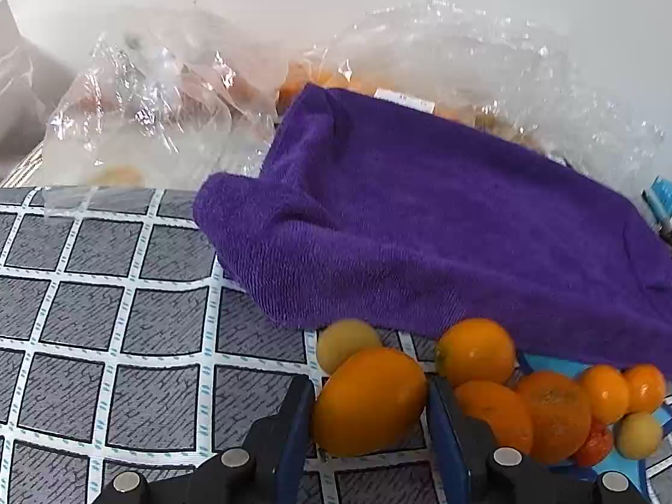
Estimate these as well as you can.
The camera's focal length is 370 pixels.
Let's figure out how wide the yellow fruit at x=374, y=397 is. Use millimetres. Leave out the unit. 40
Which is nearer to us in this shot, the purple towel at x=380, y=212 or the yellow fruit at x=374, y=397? yellow fruit
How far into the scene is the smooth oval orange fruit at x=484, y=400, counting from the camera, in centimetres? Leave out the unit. 11.7
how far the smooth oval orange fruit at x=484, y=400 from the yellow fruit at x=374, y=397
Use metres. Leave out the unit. 0.039
